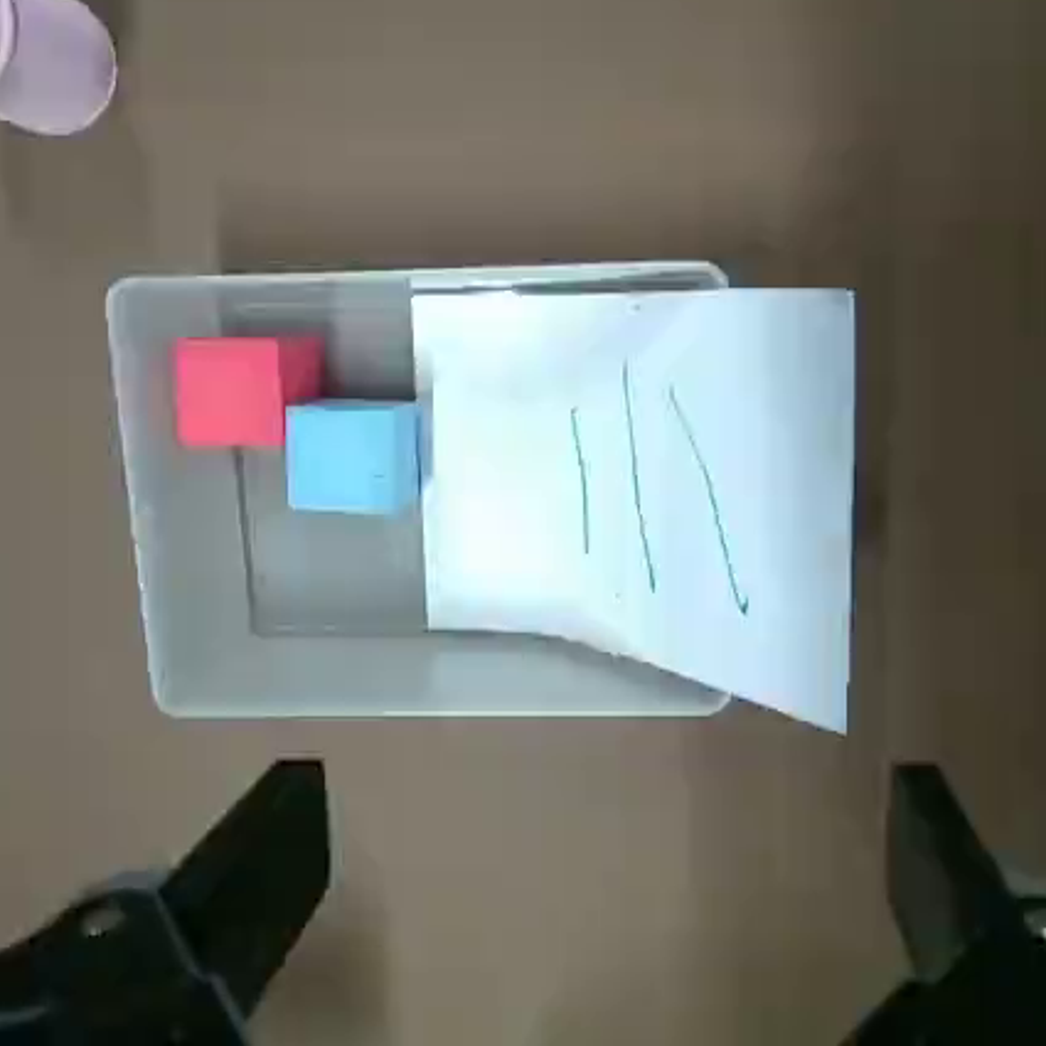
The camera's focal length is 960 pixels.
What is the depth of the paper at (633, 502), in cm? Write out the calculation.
Real span ≈ 21.4 cm
Opposite edges: (633, 296), (633, 655)
Span in pixels = 655 − 296 = 359 px
Depth = focal length × real span ÷ span in pixels = 960 × 21.4 ÷ 359 = 57.2 cm
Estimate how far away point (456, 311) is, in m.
0.584
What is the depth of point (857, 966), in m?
0.653
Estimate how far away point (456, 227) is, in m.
0.579
